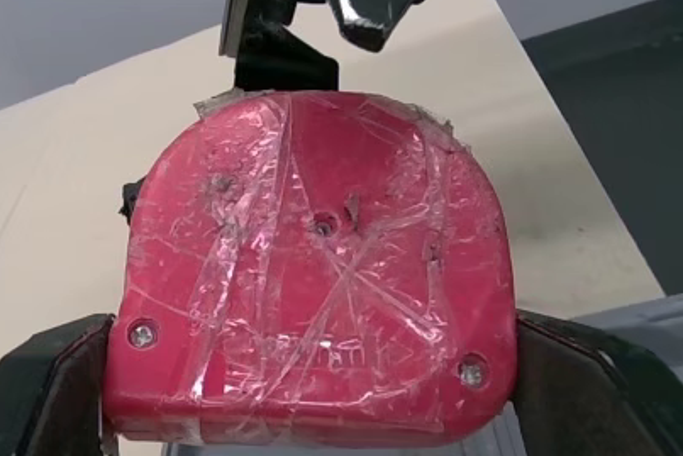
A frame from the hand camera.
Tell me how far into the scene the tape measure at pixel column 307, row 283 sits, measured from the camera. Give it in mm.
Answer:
about 95 mm
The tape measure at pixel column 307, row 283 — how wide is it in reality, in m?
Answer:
about 0.056 m
